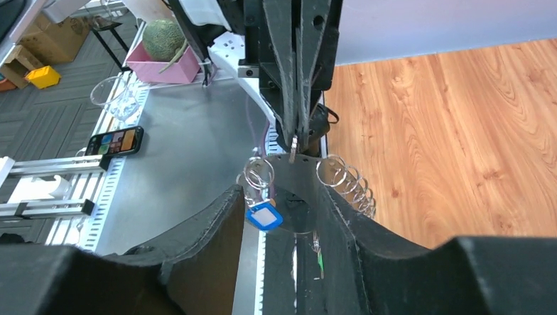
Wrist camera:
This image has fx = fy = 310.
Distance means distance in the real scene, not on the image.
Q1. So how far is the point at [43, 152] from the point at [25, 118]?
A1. They're about 48.6 centimetres apart.

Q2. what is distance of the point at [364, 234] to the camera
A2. It's roughly 8.4 centimetres from the lens.

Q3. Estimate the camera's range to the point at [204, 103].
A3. Roughly 76.3 centimetres.

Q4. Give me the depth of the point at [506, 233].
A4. Somewhere near 47.5 centimetres.

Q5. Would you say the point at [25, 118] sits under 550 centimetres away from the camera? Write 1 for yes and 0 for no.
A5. 1

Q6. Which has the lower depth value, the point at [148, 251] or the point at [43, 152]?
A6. The point at [148, 251] is closer to the camera.

